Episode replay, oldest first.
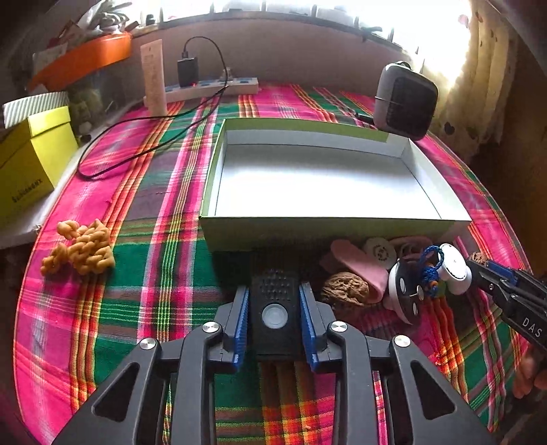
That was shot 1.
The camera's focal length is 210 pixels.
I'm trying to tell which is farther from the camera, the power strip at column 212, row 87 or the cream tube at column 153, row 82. the power strip
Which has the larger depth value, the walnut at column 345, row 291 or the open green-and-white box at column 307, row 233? the open green-and-white box
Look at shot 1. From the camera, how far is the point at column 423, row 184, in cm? 20.8 centimetres
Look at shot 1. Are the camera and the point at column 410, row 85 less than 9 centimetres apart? no
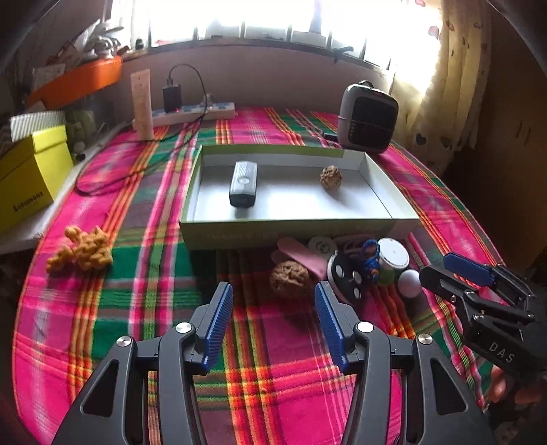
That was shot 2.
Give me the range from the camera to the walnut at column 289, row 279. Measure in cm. 14.7 centimetres
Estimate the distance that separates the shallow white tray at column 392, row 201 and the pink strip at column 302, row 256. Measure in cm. 16.1 centimetres
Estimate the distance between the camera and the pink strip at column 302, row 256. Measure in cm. 16.1 centimetres
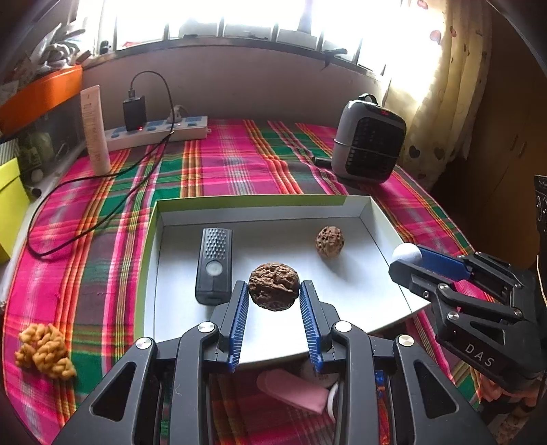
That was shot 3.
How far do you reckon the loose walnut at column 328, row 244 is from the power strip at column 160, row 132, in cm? 35.1 centimetres
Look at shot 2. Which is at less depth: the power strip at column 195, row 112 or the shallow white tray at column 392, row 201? the shallow white tray
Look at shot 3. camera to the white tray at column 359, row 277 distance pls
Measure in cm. 19.5 centimetres
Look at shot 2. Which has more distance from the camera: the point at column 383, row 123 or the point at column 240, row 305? the point at column 383, row 123
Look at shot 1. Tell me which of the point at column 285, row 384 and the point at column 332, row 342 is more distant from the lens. the point at column 285, row 384
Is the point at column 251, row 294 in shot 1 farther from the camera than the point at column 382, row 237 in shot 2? no
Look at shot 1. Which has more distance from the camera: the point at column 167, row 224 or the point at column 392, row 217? the point at column 167, row 224
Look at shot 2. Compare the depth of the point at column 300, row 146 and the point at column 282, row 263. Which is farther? the point at column 300, row 146
